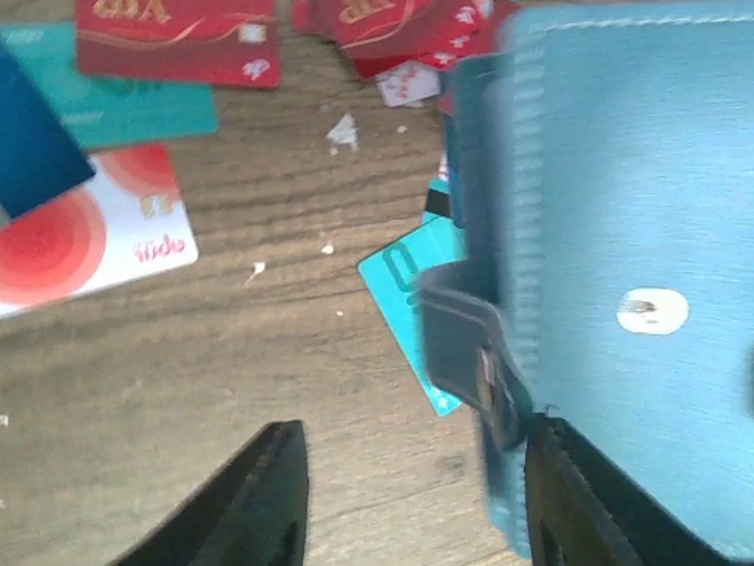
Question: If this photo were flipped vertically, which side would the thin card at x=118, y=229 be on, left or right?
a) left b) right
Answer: a

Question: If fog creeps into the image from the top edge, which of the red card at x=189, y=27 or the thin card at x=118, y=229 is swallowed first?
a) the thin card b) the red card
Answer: b

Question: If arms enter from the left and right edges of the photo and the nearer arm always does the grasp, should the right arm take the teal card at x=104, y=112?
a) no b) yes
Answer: a

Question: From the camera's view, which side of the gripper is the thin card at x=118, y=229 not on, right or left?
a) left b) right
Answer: b

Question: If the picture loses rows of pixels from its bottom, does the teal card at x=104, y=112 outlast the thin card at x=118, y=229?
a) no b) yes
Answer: b

